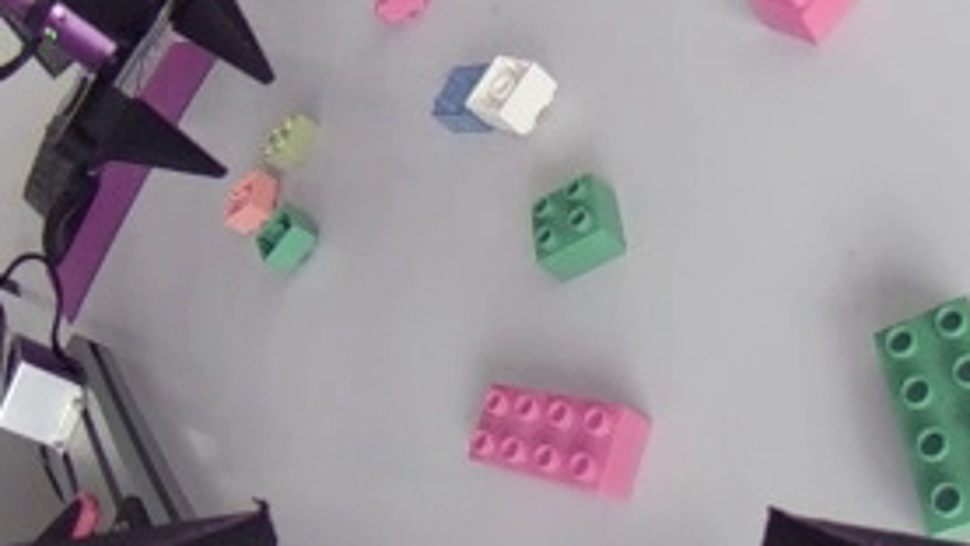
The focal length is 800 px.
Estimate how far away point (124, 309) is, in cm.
65.6
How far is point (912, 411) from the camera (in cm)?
20.1
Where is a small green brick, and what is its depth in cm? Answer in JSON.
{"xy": [961, 435], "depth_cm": 19.0}
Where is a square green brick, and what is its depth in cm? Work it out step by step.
Pixel: (579, 243)
Edges: (535, 247), (619, 205)
Apparent span = sqrt((619 - 535)**2 + (247 - 205)**2) = 94 px
Actual span ~ 3.8 cm
Depth = focal length * actual span / apparent span = 800 * 3.8 / 94 = 32.3 cm
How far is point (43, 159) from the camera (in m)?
1.183
